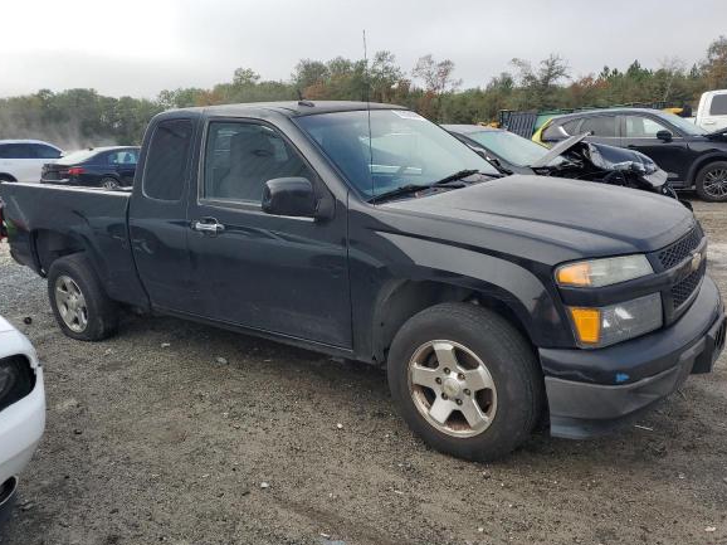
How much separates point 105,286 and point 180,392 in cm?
126

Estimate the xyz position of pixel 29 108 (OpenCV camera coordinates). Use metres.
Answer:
(-23.39, -11.45, 44.48)

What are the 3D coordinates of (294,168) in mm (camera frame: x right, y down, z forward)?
(-390, -594, 3588)

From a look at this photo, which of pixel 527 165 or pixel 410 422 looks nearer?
pixel 410 422

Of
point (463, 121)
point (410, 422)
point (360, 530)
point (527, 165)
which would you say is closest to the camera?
point (360, 530)

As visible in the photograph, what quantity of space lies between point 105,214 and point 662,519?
4.00 m

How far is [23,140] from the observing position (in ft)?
56.9

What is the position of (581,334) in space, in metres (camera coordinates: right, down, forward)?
(0.93, 0.26, 2.68)

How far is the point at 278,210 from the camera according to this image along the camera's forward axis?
11.1ft

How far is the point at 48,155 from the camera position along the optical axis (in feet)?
57.8

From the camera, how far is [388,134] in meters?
3.96

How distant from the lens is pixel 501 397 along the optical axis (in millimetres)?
2848

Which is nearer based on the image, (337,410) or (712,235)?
(337,410)

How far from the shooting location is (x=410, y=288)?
3.24 m

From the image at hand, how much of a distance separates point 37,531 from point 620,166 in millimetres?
5963

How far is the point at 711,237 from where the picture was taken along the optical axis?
8186mm

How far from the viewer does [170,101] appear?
2906 centimetres

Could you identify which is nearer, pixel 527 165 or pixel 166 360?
pixel 166 360

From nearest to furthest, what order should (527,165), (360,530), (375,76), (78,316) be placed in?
(360,530), (375,76), (78,316), (527,165)

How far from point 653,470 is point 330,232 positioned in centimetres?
199

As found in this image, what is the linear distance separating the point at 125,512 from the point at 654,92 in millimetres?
38087

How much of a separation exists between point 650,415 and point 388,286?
1688mm

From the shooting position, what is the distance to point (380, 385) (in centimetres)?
410
